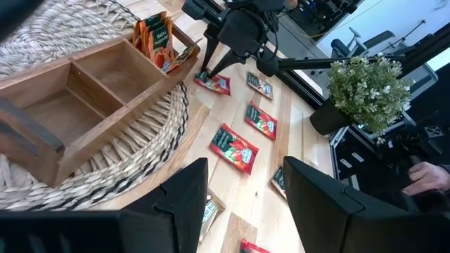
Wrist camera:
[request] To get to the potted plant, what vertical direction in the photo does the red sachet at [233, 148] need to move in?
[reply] Up
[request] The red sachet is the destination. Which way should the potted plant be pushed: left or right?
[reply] Left
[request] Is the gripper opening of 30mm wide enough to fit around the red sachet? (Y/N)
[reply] N
